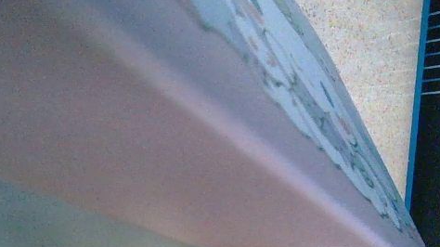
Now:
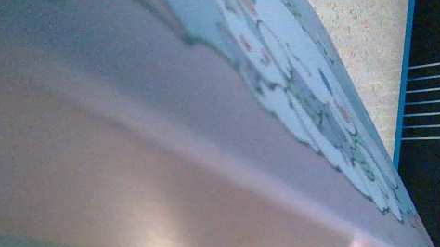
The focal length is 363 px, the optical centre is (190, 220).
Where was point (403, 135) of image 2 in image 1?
[423, 89]
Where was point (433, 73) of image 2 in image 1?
out of view
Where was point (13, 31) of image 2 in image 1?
out of view
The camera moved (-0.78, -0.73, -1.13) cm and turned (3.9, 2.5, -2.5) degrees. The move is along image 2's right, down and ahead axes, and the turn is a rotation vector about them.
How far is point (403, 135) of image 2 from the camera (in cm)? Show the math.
Match in image 1: (423, 89)
Lens distortion: small
Corrected for the turn = (423, 89) rotated by (-3.9, -2.5, 2.5) degrees = (401, 129)
Shift in y = 129 - 135 = -6 px, too small to triangulate
Estimated depth ≈ 59.3 cm
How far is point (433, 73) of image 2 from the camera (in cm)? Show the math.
Match in image 1: out of view, so can't triangulate
Estimated depth ≈ 55.6 cm
